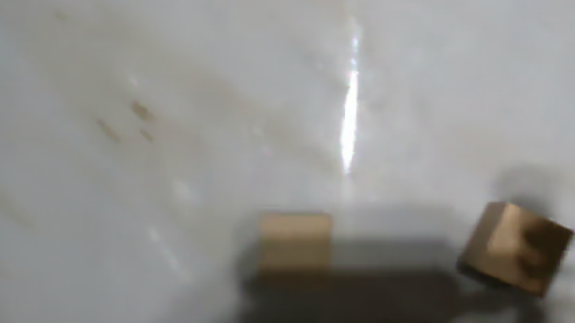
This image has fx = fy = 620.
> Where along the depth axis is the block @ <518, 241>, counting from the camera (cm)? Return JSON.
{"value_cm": 24.8}
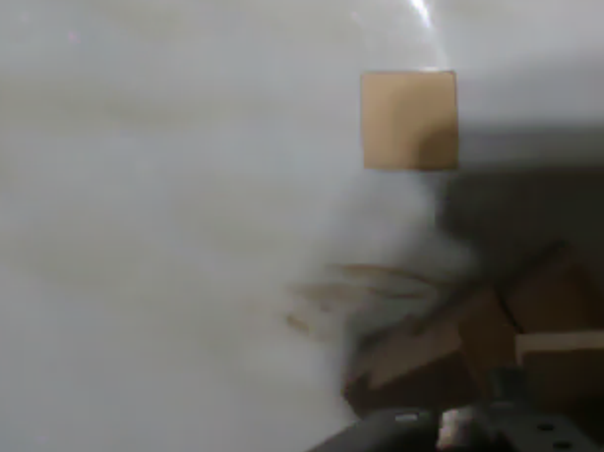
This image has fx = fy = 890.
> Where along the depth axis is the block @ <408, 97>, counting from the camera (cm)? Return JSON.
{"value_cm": 27.6}
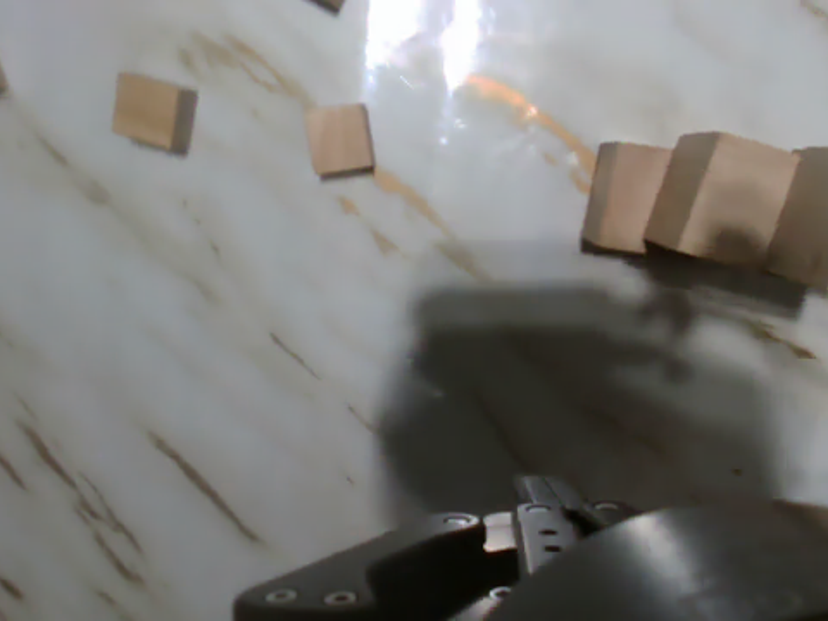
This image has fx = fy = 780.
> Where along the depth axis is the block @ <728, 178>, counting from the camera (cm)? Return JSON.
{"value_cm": 30.4}
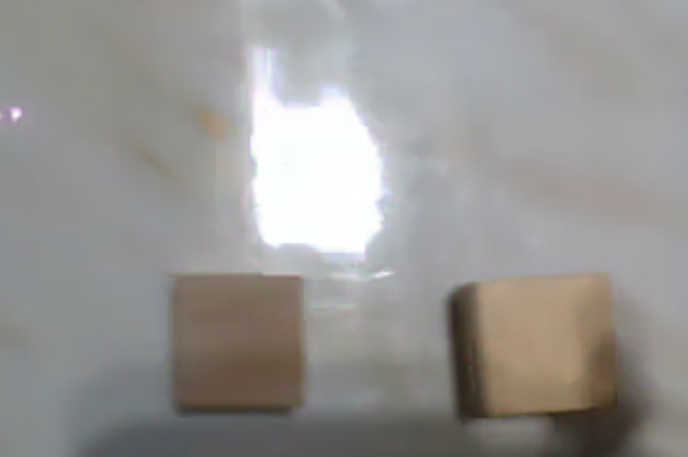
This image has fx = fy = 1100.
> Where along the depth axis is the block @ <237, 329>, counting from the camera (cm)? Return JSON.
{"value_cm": 23.9}
